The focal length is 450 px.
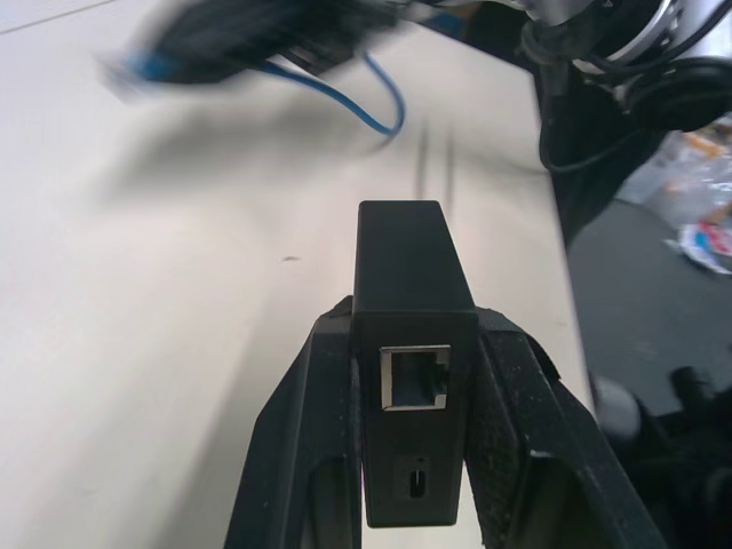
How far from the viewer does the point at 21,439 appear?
13.8 centimetres

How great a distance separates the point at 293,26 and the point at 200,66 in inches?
1.87

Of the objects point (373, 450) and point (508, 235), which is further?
point (508, 235)

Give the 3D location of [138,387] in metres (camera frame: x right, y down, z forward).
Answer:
(-0.081, 0.040, 0.160)

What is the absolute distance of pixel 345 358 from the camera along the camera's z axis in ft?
0.231

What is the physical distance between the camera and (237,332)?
0.614 ft

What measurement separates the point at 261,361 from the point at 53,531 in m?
0.082

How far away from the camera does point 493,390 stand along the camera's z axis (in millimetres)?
66

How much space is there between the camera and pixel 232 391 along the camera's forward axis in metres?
0.170

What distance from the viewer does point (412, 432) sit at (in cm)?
7.8

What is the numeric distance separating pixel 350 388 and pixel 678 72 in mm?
325

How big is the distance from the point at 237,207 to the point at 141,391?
0.111m

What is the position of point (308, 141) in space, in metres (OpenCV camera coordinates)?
(-0.039, -0.091, 0.304)

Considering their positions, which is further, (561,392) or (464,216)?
(464,216)

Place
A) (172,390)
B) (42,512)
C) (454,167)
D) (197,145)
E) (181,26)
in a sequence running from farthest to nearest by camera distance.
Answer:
(454,167) → (197,145) → (181,26) → (172,390) → (42,512)

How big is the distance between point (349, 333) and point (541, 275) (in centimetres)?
24.6

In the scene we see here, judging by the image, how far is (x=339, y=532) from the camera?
0.062 metres

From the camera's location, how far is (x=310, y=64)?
0.778 ft

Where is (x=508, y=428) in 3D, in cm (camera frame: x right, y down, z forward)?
(1.9, 2.1, 6.1)

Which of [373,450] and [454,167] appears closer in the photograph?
[373,450]

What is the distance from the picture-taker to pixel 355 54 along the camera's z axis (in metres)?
0.241

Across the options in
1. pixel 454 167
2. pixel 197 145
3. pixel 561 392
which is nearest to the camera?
pixel 561 392

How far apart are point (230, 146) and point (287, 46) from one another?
7.8cm
